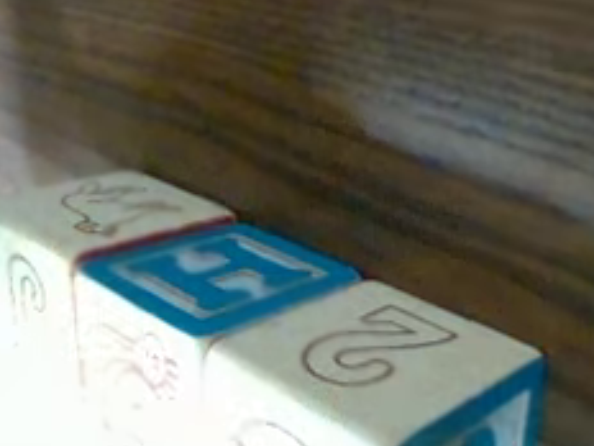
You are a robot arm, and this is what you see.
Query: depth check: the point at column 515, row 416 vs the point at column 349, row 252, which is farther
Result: point at column 349, row 252
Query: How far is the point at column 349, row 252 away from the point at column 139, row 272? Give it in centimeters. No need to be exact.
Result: 3
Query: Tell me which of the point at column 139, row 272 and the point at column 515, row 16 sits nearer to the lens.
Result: point at column 515, row 16
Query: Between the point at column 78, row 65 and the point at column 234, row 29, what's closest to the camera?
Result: point at column 234, row 29
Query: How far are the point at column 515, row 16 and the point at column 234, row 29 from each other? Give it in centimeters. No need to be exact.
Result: 5
